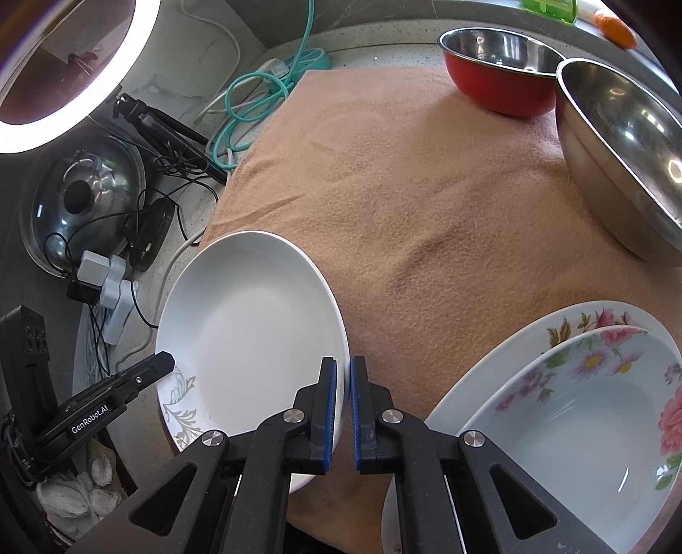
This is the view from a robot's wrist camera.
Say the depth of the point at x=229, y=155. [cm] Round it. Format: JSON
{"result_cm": 30}

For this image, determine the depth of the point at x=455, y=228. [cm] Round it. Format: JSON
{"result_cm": 14}

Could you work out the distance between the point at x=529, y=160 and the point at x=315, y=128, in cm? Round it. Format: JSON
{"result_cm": 19}

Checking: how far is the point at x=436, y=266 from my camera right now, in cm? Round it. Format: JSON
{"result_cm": 14}

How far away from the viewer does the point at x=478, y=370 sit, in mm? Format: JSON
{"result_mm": 98}

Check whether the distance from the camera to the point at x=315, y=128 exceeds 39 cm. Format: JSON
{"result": false}

